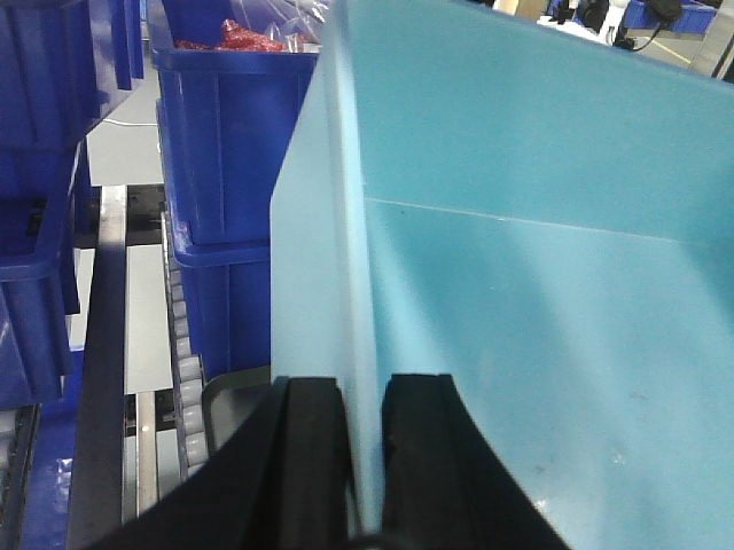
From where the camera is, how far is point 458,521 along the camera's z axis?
0.245ft

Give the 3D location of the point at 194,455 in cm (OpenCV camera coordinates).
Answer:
(-15.1, 19.5, 53.9)

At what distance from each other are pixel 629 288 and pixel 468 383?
0.101 metres

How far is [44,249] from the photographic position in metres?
0.495

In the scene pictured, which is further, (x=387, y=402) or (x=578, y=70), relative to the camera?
(x=578, y=70)

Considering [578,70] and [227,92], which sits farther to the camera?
[227,92]

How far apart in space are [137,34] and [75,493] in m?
0.642

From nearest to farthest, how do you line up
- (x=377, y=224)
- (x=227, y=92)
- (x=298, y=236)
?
(x=298, y=236) < (x=377, y=224) < (x=227, y=92)

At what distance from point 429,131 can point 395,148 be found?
1.6cm

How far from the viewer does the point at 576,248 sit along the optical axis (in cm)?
26.0

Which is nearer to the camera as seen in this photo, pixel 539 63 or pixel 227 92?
pixel 539 63

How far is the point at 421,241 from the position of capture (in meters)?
0.253

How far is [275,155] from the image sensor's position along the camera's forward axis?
0.507 m

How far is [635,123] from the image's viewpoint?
25.5 cm

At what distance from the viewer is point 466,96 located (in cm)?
21.1

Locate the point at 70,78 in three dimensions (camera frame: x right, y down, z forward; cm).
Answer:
(-29.1, -17.6, 58.5)

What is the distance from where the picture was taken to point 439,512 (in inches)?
3.02

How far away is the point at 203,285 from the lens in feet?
1.830

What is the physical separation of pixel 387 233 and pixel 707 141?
15.9 centimetres

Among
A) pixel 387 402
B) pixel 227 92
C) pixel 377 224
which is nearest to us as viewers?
pixel 387 402

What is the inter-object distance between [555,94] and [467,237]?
0.069m

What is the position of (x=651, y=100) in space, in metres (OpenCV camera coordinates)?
(0.132, -0.067, 0.254)

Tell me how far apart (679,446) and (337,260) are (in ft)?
0.634
